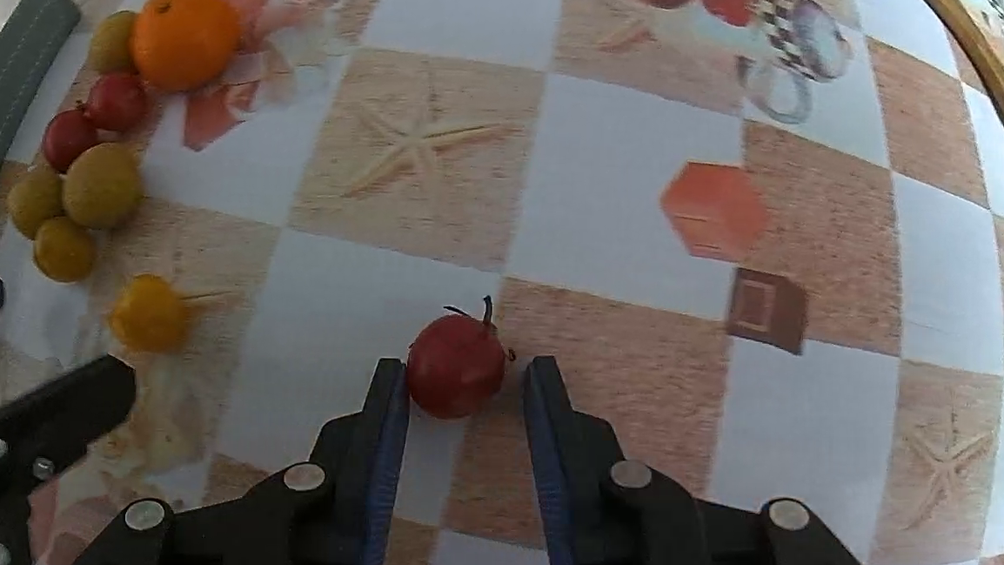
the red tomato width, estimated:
2.2 cm.
